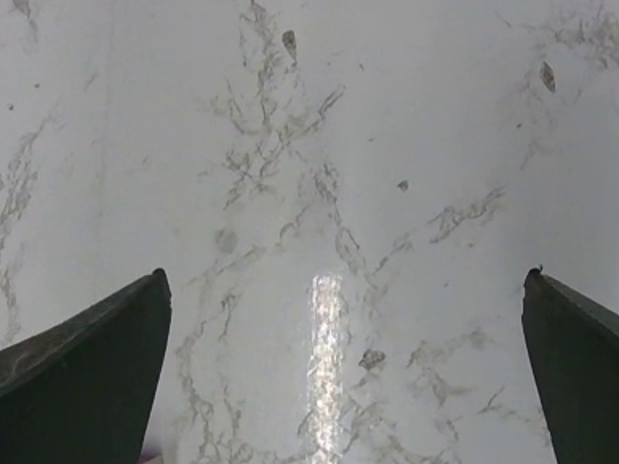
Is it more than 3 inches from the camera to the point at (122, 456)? yep
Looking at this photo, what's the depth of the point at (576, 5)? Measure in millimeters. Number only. 263
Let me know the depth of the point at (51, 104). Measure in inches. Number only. 14.7
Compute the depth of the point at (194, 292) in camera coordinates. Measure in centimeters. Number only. 33.0
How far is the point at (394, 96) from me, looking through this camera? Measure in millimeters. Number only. 294
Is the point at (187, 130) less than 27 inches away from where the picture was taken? yep
